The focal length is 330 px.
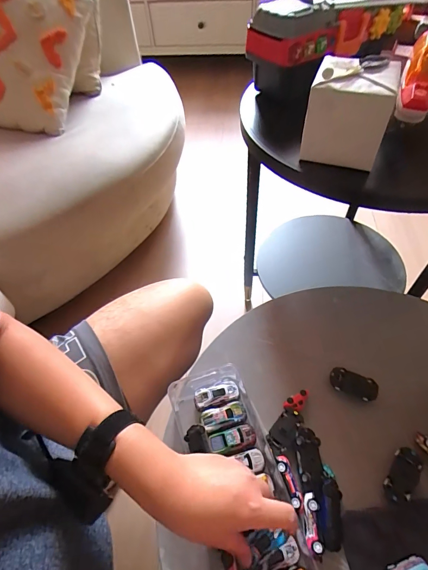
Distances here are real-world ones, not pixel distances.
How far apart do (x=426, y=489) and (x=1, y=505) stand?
0.478 m

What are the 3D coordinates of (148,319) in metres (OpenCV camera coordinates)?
(-0.109, 0.057, 0.549)

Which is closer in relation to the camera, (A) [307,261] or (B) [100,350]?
(B) [100,350]

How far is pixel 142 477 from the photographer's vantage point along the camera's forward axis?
316mm

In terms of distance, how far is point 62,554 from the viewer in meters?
0.311

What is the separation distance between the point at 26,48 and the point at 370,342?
1084 millimetres

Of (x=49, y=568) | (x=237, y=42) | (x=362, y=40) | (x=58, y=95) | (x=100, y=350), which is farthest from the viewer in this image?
(x=237, y=42)

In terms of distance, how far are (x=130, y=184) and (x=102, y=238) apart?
162mm

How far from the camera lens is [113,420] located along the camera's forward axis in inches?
13.47

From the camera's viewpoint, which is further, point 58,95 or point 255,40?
point 58,95

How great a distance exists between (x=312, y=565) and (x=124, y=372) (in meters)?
0.338

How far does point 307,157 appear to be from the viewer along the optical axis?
0.495 m

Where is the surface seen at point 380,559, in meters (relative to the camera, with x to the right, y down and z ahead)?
(0.185, 0.305, 0.367)

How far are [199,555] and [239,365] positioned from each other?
23.8cm

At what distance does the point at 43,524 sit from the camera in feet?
0.998

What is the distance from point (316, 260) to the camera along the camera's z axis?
0.994 metres

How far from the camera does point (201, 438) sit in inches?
17.24

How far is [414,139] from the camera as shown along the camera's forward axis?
1.774 feet

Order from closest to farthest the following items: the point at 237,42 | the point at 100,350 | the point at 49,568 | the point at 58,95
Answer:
1. the point at 49,568
2. the point at 100,350
3. the point at 58,95
4. the point at 237,42

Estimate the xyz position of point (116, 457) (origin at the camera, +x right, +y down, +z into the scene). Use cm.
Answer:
(-9.5, 16.8, 32.2)

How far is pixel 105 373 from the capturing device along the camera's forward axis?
0.506 m

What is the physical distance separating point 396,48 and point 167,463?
703 millimetres
